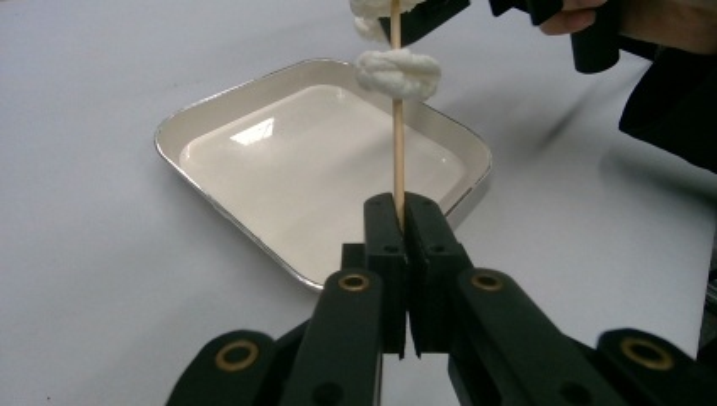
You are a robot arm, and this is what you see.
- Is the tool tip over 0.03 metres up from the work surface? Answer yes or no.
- yes
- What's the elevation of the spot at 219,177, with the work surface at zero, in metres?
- 0.00 metres
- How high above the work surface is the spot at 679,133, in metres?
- 0.04 metres
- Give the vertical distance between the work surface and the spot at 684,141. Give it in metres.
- 0.04 metres
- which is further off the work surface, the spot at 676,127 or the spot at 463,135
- the spot at 676,127
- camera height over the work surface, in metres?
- 0.15 metres
